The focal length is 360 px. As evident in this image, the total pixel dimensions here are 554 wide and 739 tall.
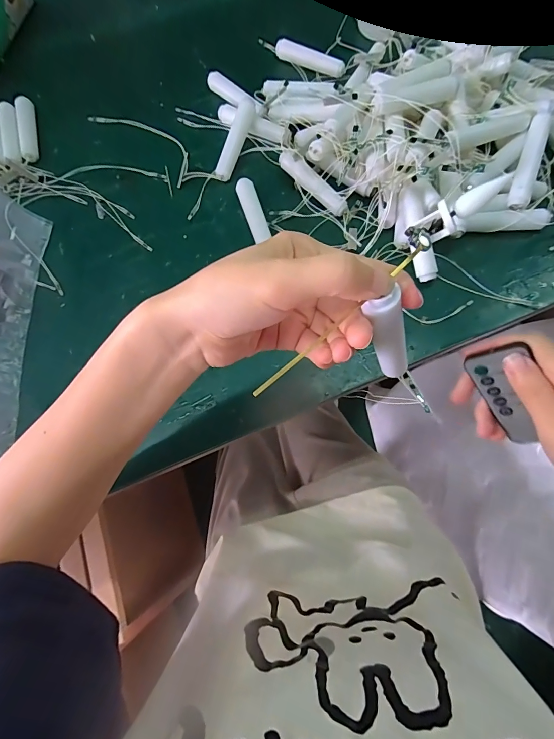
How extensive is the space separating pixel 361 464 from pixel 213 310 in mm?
432

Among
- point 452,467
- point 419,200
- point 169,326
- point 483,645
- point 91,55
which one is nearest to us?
point 169,326

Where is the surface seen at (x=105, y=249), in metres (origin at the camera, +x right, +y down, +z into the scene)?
(-0.183, -0.129, 0.383)

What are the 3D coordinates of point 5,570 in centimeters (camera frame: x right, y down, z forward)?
(-15.7, 11.7, 20.7)

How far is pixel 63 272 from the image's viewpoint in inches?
14.91

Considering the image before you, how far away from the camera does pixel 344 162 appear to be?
0.35 m

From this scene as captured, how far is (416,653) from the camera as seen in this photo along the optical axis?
261 millimetres

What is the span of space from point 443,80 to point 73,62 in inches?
17.98

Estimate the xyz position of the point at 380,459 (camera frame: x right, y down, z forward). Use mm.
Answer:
(158, 138, 548)

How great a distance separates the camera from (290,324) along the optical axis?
0.681ft

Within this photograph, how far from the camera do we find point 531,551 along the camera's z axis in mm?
511

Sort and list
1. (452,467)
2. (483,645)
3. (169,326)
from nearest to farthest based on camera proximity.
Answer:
(169,326) → (483,645) → (452,467)

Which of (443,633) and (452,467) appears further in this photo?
(452,467)

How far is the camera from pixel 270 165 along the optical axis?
402 millimetres

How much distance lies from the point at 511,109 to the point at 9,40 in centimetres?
61.0

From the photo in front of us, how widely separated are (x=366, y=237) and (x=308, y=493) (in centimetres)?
38.5

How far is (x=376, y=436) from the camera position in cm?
105.0

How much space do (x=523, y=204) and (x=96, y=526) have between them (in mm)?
711

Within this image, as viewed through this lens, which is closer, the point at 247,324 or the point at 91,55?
the point at 247,324

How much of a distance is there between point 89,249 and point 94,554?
0.47 meters

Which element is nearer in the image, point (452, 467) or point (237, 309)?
point (237, 309)

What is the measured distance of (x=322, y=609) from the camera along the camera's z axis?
0.34 metres

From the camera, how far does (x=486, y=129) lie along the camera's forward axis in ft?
1.14
